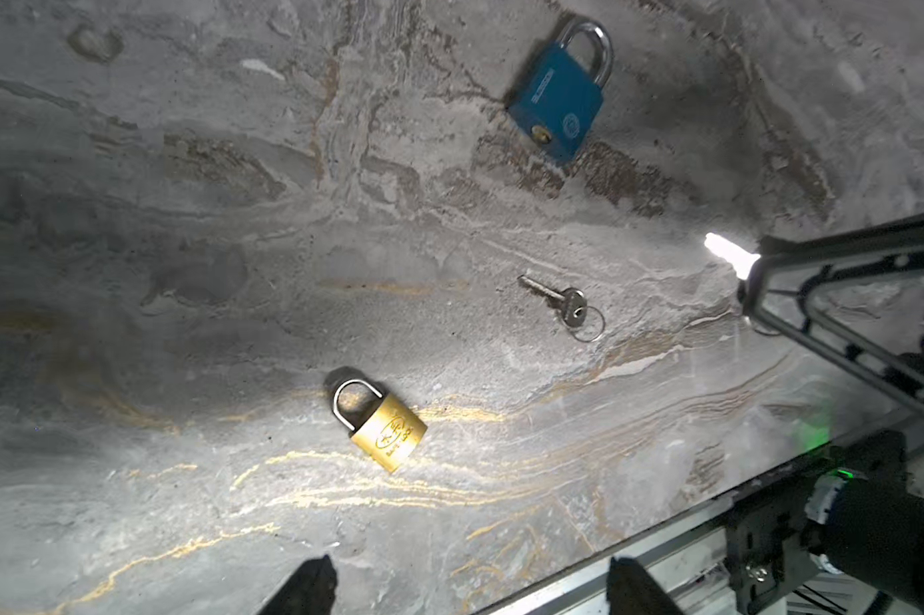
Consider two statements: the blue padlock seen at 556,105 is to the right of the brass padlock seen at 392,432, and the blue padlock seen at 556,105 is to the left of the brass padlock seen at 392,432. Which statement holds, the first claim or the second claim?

The first claim

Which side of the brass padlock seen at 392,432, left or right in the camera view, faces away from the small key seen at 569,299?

Left

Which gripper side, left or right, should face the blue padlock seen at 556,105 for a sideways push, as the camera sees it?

Right

